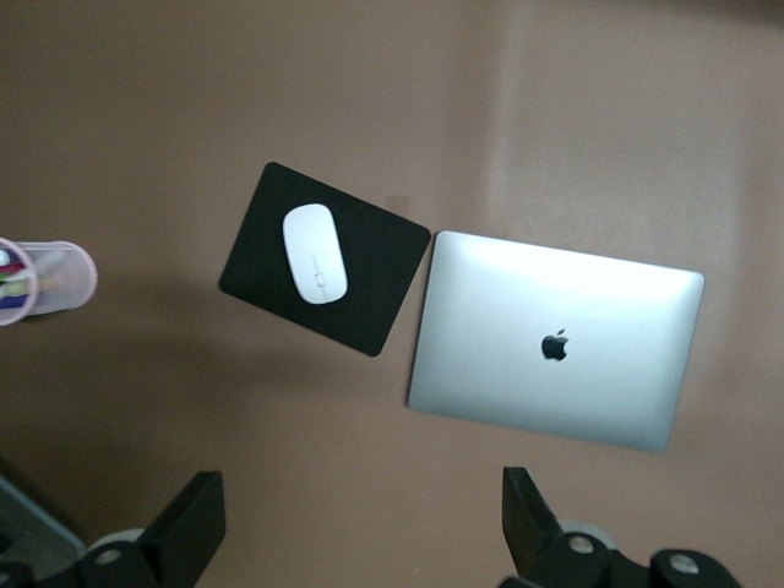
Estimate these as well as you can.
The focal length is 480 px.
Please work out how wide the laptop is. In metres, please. 0.211 m
